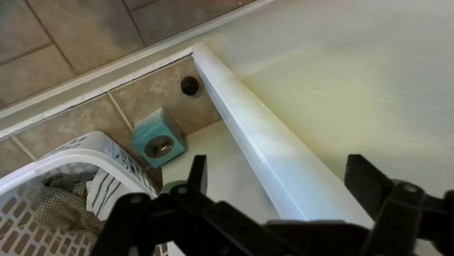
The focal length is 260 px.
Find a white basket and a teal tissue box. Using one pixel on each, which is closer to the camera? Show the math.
White basket: pixel (81, 155), depth ~ 63.7 cm
Teal tissue box: pixel (150, 131), depth ~ 74.7 cm
Comparison: 63.7 < 74.7
Answer: white basket
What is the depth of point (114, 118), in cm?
83.2
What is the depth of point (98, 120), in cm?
82.3
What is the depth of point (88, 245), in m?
0.978
